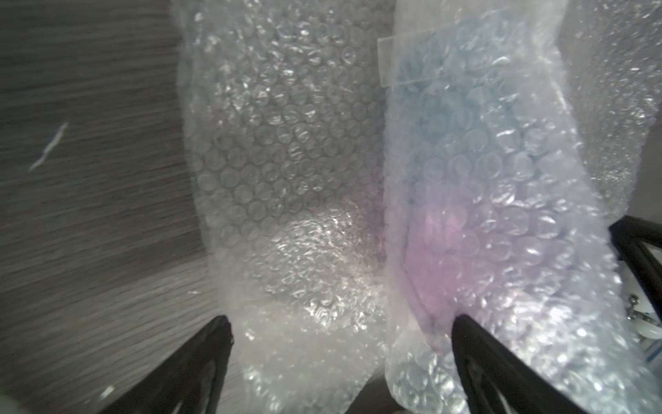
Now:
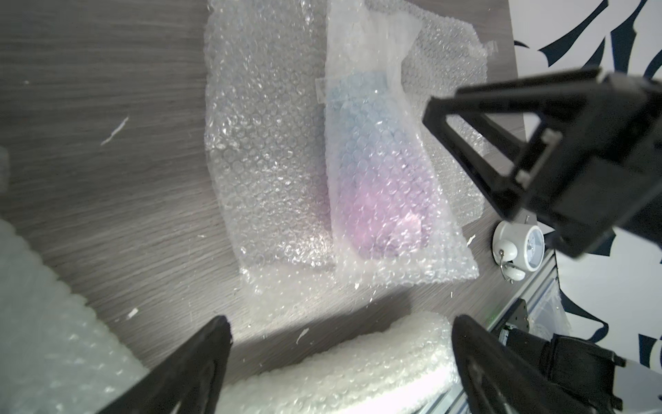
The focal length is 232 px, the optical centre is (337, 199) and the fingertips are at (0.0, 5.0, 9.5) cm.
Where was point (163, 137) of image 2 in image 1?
[125, 152]
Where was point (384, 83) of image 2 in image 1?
[527, 41]
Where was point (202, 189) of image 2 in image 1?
[191, 227]
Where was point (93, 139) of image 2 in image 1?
[17, 162]
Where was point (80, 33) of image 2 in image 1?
out of view
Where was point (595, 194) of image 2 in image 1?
out of view
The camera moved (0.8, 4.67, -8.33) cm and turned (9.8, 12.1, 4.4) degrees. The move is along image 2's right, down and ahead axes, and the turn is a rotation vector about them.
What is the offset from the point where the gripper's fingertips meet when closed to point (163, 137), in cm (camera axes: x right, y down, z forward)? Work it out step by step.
Same point in image 1: (125, 152)
Lens distortion: small
Corrected for the turn = (125, 152) rotated by (-9.8, -12.1, -4.4) degrees = (14, 208)
Shift in x = 14 - 163 = -149 px
Pixels from centre = 14 - 337 = -323 px
Depth = (focal length · move right - pixels from centre · move ahead) / shift = (232 · 0.8 - (-323) · (-8.33)) / (-149) = (185.6 - 2690.59) / (-149) = -2504.99 / (-149) = 16.8 cm
Right of the camera ≈ -12.7 cm
Down from the camera ≈ -4.2 cm
Offset = (right, down, depth) - fingertips = (-12.7, -4.2, 16.8) - (0.0, 5.0, 9.5) = (-12.7, -9.2, 7.3) cm
If I closed now, would that point be between the fingertips? no
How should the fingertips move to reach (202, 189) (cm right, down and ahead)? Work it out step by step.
Same point in image 1: (191, 227)
Lens distortion: small
Corrected for the turn = (191, 227) rotated by (-9.8, -12.1, -4.4) degrees = (106, 294)
Shift in y = 294 - 189 = 105 px
Pixels from centre = 294 - 199 = 95 px
Depth = (focal length · move down - pixels from centre · move ahead) / shift = (232 · 4.67 - 95 · (-8.33)) / 105 = (1083.44 - (-791.35)) / 105 = 1874.79 / 105 = 17.9 cm
Right of the camera = (x - centre x) · depth / focal length = (202 - 337) · 17.9 / 232 = -10.4 cm
Down from the camera = (y - centre y) · depth / focal length = (189 - 199) · 17.9 / 232 = -0.8 cm
Offset = (right, down, depth) - fingertips = (-10.4, -0.8, 17.9) - (0.0, 5.0, 9.5) = (-10.4, -5.8, 8.4) cm
If I closed now, would that point be between the fingertips? no
